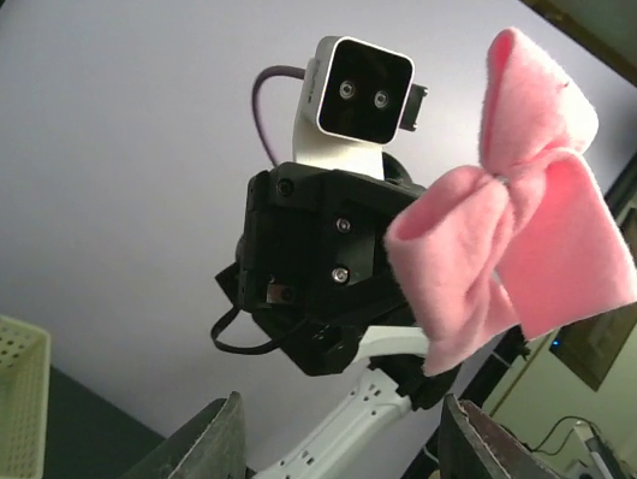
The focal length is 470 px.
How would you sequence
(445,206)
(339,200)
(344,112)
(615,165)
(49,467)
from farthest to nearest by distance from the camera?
(615,165)
(49,467)
(344,112)
(339,200)
(445,206)

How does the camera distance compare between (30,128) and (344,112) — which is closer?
(344,112)

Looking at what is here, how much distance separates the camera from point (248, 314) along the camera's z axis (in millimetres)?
811

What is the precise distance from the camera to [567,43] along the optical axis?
2.579 ft

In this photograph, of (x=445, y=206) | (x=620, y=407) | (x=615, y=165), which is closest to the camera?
(x=445, y=206)

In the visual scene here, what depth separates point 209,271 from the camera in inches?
32.07

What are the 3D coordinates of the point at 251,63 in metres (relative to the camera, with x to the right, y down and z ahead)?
(-0.110, -0.292, 0.803)

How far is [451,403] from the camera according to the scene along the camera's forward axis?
3.36 inches

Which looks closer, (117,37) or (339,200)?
(339,200)

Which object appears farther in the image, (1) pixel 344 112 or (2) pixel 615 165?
(2) pixel 615 165

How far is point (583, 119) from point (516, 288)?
5.6 cm

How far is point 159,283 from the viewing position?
32.07 inches

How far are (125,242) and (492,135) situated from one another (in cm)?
77.5

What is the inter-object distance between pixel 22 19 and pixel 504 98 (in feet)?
2.991

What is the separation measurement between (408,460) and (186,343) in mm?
444

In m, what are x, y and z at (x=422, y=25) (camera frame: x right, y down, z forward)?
(0.173, -0.355, 0.791)

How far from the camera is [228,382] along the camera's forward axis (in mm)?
819

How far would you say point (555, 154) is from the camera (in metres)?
0.140

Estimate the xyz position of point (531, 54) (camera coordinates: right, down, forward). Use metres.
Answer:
(0.062, -0.054, 0.136)

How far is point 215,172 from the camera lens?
81.1 centimetres

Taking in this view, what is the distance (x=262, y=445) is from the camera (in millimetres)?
823

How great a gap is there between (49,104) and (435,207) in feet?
2.796

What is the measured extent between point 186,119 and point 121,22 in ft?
0.615
